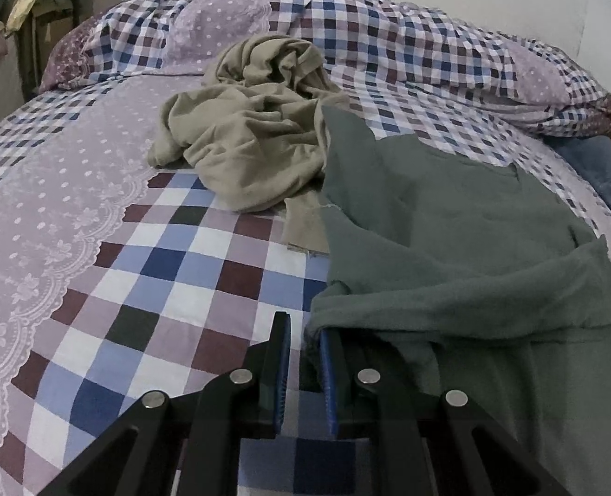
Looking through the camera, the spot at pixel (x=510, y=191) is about 28.6 centimeters away.
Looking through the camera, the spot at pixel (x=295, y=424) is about 10.2 centimeters away.
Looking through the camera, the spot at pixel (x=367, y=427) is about 6.5 centimeters away.
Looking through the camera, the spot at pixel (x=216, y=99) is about 22.6 centimeters away.
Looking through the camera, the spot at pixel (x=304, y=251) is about 18.5 centimeters away.
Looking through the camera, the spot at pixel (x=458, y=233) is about 21.2 centimeters away.
